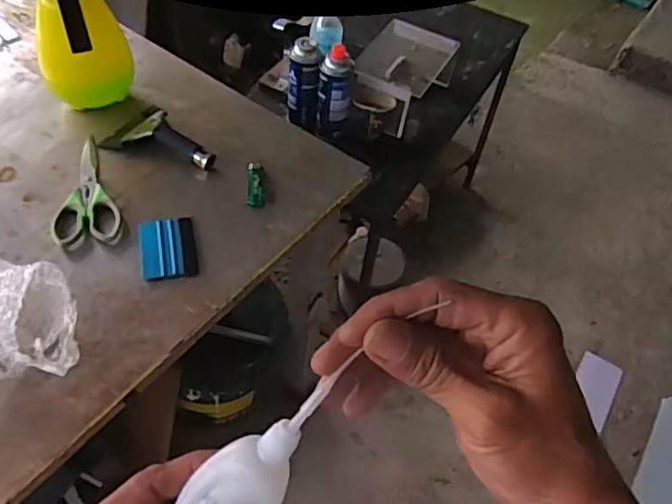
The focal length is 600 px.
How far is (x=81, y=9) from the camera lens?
80.0 cm

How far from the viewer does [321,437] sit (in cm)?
135.2

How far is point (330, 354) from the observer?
10.82 inches

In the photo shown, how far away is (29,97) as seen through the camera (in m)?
0.993

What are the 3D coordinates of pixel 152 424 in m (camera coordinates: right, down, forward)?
(-0.352, 0.331, 1.139)

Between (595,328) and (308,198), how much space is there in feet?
3.683

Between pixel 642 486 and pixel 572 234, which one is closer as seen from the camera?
pixel 642 486

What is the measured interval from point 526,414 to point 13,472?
22.55 inches

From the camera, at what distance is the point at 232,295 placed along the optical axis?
0.777m

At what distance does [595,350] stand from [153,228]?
51.63 inches

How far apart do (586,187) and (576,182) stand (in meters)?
0.034

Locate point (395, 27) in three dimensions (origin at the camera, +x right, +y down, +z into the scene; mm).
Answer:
(126, -480, 1285)

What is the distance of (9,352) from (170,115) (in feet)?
1.496

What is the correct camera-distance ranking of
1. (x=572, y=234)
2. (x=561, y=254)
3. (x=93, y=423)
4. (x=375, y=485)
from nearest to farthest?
(x=93, y=423) < (x=375, y=485) < (x=561, y=254) < (x=572, y=234)

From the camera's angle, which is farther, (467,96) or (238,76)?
(238,76)

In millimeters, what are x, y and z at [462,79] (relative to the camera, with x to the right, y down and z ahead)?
(284, -387, 1353)

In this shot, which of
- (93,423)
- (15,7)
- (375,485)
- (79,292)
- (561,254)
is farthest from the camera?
(561,254)

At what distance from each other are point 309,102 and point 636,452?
3.797 feet

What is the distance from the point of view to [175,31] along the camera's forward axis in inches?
79.74

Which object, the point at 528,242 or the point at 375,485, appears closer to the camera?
the point at 375,485

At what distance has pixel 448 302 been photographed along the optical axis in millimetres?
264

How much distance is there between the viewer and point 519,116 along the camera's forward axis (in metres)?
2.066

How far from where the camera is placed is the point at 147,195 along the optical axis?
2.870ft
